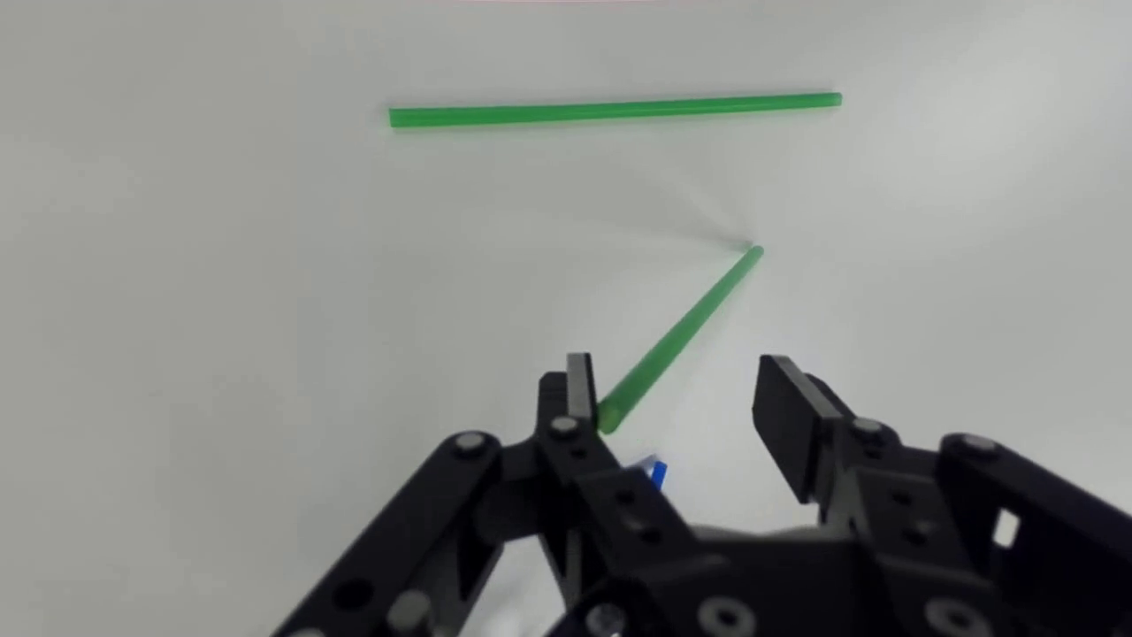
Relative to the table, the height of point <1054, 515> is 24.6 centimetres.
